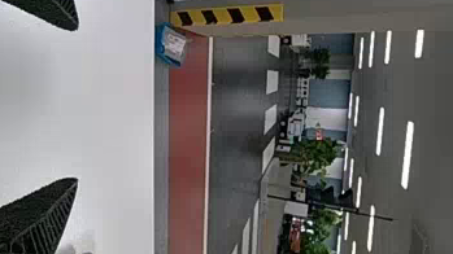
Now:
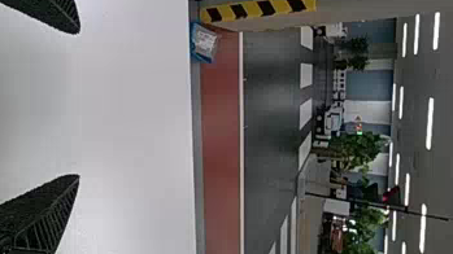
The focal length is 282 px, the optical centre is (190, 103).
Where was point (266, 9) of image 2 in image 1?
[236, 17]
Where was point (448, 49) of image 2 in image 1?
[398, 64]
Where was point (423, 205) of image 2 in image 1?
[372, 206]
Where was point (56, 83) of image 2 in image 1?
[6, 94]
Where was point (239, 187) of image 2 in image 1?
[204, 190]
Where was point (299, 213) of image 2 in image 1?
[261, 215]
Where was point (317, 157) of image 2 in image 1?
[280, 161]
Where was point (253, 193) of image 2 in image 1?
[218, 196]
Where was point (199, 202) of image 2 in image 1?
[163, 206]
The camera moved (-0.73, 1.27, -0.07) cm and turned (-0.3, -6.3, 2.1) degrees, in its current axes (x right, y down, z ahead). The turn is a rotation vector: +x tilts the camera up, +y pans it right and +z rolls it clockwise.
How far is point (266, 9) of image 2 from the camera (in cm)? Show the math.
Match in image 1: (236, 17)
Lens distortion: small
Without the rotation = (236, 17) rotated by (0.3, 6.3, -2.1) degrees = (265, 11)
Parallax in y = 11 − 9 = 2 px, too small to triangulate
Depth by eye ≈ 185.5 cm
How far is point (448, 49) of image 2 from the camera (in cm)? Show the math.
Match in image 1: (398, 64)
Lens distortion: small
Without the rotation = (398, 64) rotated by (0.3, 6.3, -2.1) degrees = (449, 50)
Parallax in x = 449 − 448 = 1 px, too small to triangulate
Depth by eye ≈ 572.0 cm
